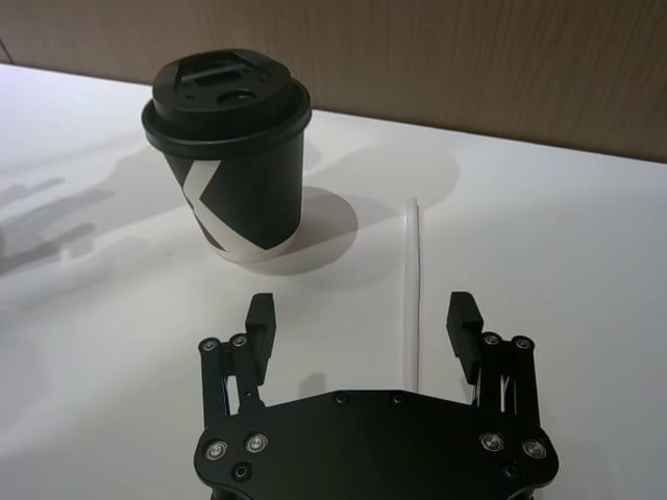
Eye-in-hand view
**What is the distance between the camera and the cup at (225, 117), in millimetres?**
190 mm

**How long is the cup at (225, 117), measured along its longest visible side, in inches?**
4.5 in

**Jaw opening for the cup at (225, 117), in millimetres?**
76 mm

